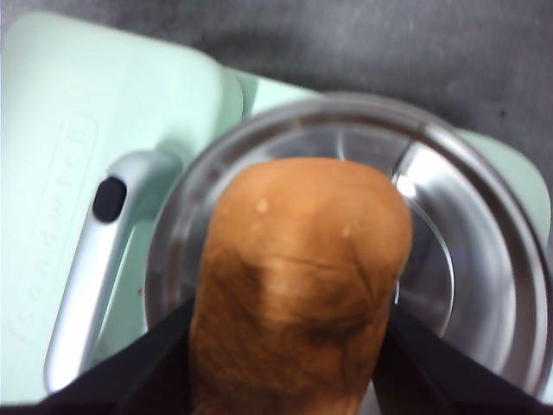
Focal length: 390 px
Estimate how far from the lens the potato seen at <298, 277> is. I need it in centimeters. 7.4 centimeters
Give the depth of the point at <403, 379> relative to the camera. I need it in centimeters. 8.4 centimeters
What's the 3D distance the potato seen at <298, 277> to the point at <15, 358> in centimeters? 25.6 centimeters
